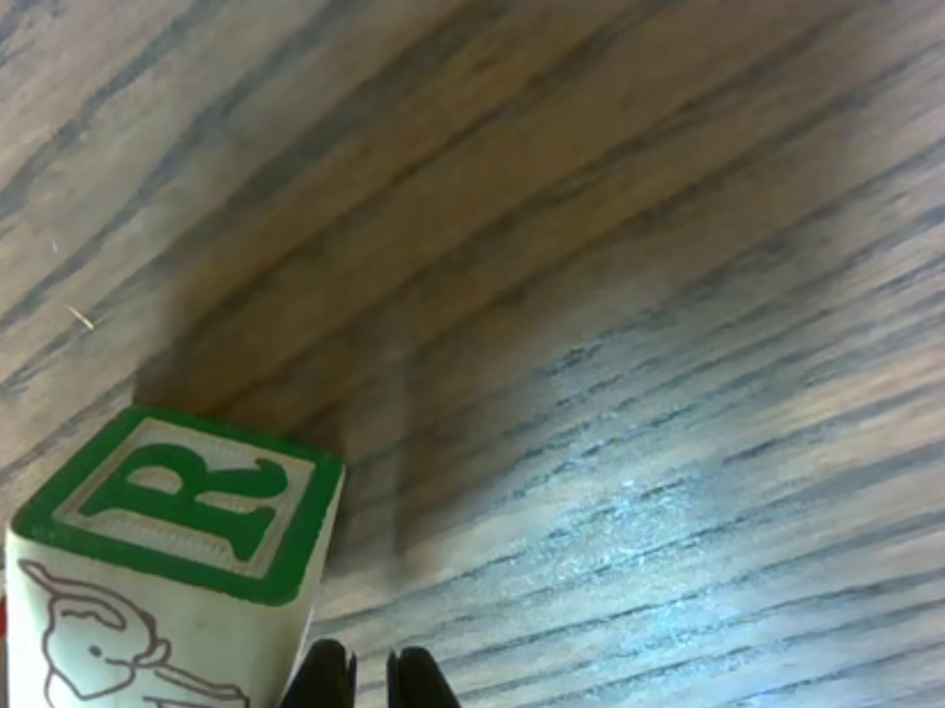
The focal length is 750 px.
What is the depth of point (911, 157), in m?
0.073
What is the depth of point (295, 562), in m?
0.078
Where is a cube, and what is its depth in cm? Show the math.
Position in the image: (171, 536)
Endpoints: (5, 551), (305, 631)
Size in the image = sqrt((305 - 5)^2 + (631 - 551)^2) = 310 px
Physical size: about 3.1 cm
Depth = focal length * physical size / size in the image = 750 * 3.1 / 310 = 7.5 cm
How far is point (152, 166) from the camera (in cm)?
8.4
